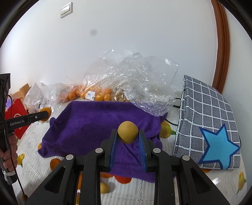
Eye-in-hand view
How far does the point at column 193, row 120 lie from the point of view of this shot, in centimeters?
Maybe 23.7 cm.
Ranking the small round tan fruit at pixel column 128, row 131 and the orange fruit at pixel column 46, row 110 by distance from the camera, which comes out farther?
That would be the orange fruit.
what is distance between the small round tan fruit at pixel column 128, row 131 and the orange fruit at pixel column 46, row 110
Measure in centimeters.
Looks like 20.8 cm.
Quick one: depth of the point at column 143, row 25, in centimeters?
About 30.3 cm from the camera.
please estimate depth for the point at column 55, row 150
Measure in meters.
Somewhere near 0.189 m.
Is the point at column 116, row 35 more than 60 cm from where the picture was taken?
No
